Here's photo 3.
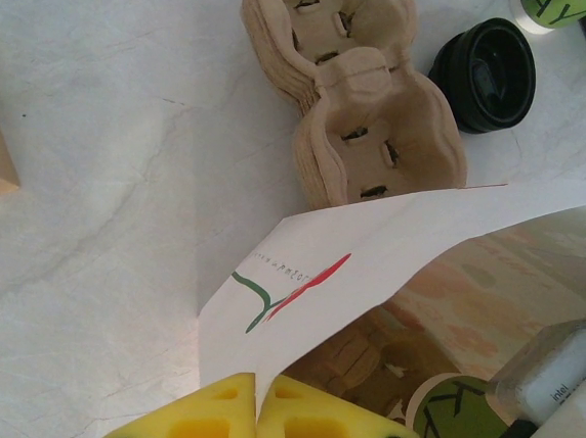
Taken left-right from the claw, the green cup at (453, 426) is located 4 inches right.
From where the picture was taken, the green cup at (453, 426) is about 8 inches away.
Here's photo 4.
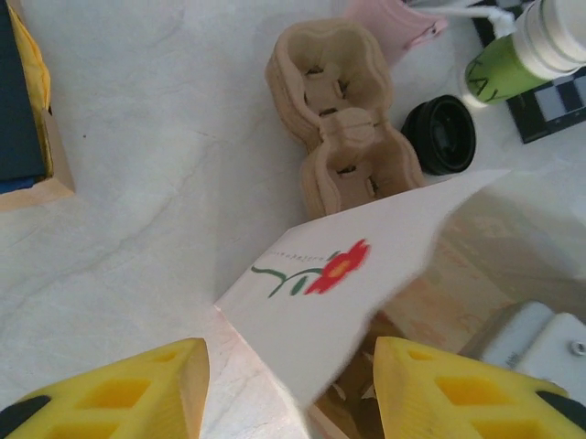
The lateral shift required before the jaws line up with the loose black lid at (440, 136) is 7 inches right.
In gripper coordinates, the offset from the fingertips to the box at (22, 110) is 8 inches left, 1 inch up and 9 inches forward.
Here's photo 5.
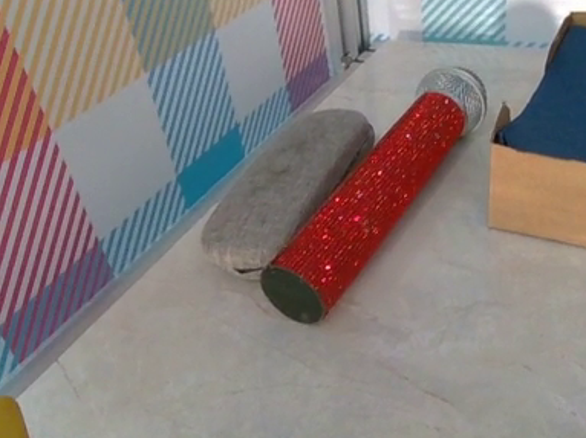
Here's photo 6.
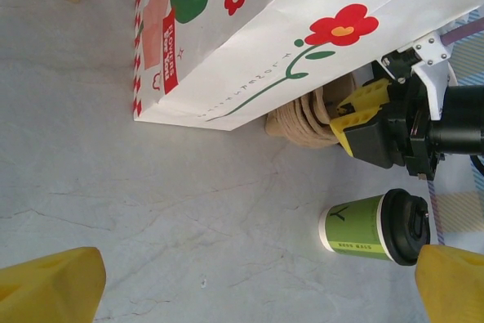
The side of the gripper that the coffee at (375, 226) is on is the right.
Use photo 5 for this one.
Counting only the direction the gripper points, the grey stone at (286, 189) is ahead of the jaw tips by 10 inches.
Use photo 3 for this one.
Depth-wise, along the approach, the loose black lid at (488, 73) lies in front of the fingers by 12 inches.
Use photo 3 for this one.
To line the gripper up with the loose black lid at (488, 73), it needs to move 8 inches right.
